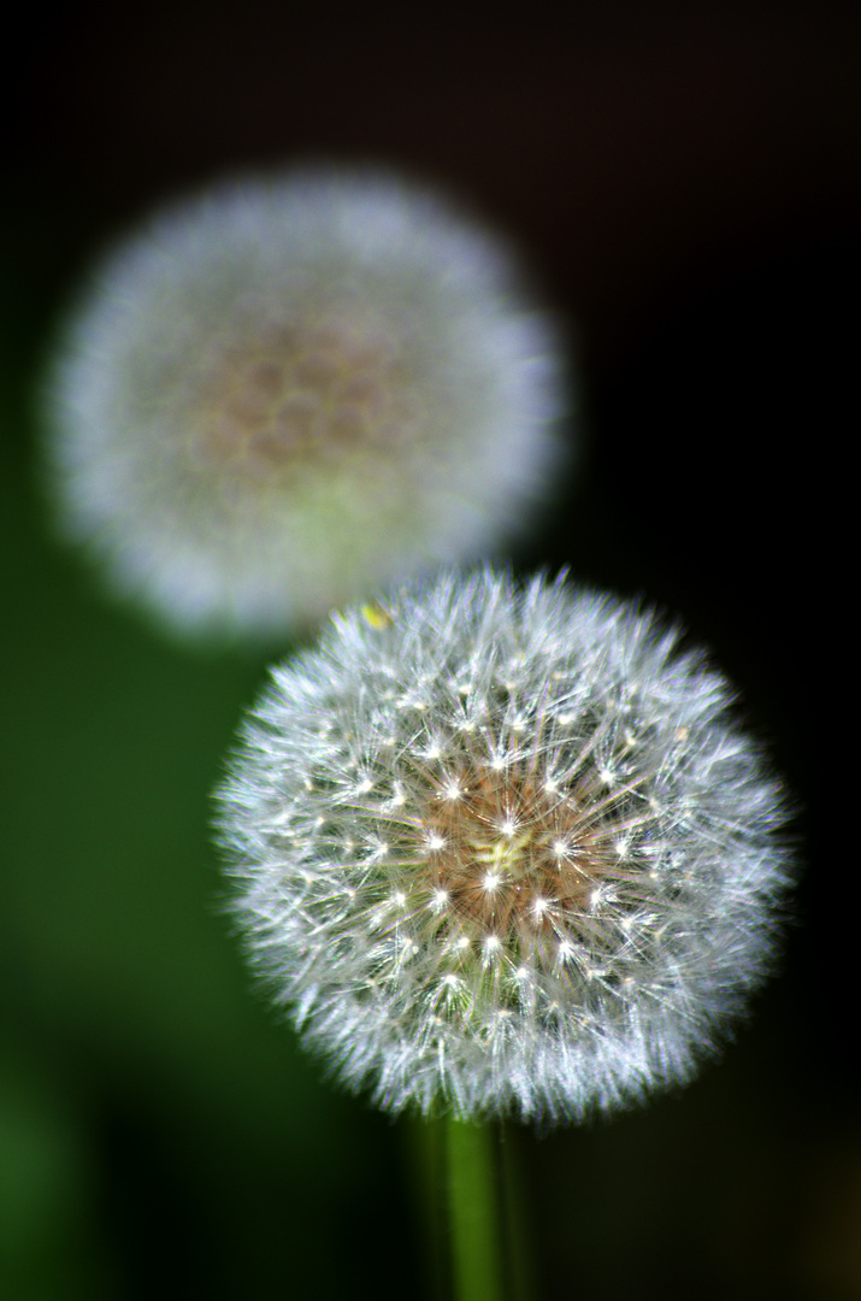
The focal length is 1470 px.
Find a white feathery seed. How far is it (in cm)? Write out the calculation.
Pixel: (512, 855)
Endpoints: (258, 706), (753, 988)
Span in pixels = sqrt((753 - 258)^2 + (988 - 706)^2) = 570 px
True span ≈ 4.4 cm
Distance = focal length * true span / span in pixels = 1470 * 4.4 / 570 = 11.3 cm
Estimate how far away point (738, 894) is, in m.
0.113
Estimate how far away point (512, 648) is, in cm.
11.9
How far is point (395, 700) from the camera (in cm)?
11.6
